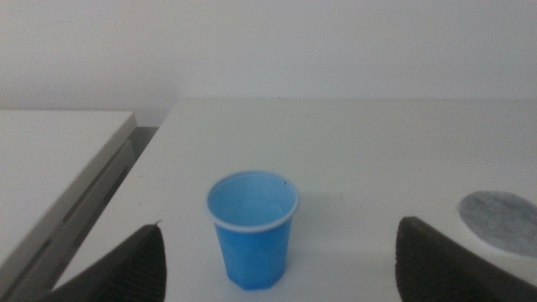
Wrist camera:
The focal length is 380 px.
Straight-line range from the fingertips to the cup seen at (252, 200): 19.1 cm.
